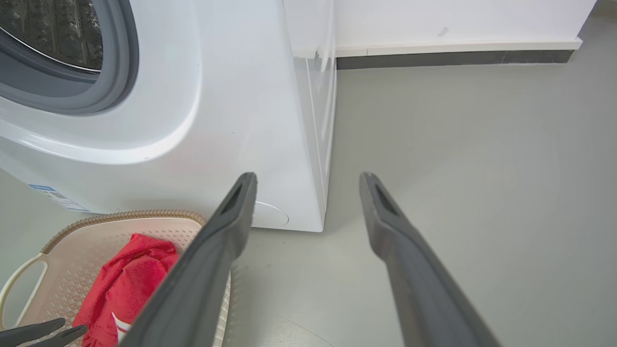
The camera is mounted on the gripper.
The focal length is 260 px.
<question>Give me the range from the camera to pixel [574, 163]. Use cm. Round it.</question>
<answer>I'd estimate 55 centimetres.</answer>
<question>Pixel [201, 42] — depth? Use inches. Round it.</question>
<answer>Its depth is about 8 inches.</answer>
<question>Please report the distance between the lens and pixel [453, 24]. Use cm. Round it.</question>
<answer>It's about 71 centimetres away.</answer>
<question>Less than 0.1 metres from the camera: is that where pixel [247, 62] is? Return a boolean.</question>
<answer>false</answer>
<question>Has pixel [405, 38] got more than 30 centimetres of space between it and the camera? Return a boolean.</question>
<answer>true</answer>
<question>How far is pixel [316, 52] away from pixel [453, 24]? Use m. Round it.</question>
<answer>I get 0.59 metres.</answer>
